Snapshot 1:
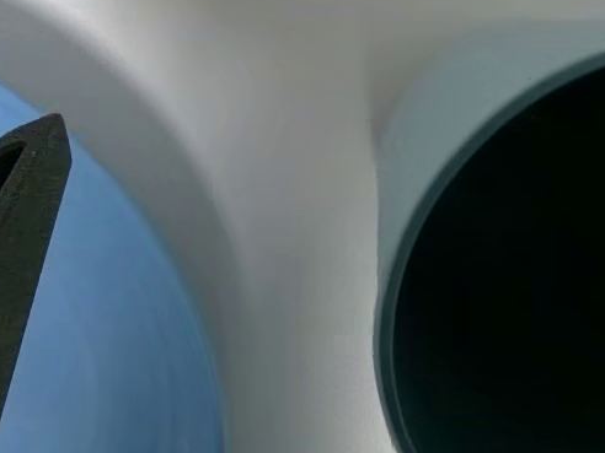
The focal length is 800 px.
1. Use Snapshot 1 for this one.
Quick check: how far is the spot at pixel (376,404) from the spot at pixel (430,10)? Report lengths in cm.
10.2 centimeters
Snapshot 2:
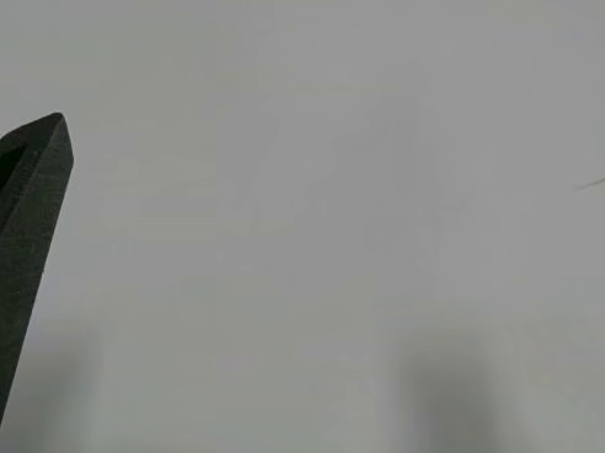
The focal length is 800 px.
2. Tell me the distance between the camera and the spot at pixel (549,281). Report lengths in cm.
23.2 centimeters
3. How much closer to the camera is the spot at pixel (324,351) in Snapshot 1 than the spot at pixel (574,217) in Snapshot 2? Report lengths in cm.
3.9 centimeters
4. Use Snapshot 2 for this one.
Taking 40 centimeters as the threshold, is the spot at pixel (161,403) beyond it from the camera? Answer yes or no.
no
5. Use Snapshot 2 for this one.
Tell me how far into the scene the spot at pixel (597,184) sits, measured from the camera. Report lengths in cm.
26.0 centimeters
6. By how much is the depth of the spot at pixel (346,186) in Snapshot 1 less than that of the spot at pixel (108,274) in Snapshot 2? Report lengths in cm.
3.3 centimeters
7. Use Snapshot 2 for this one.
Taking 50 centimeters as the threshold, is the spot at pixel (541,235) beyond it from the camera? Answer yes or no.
no
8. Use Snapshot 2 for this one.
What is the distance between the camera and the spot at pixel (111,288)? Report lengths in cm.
22.9 centimeters
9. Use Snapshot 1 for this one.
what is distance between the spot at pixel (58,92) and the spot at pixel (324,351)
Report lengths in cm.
9.5 centimeters
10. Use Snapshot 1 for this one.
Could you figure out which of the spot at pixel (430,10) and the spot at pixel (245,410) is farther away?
the spot at pixel (245,410)
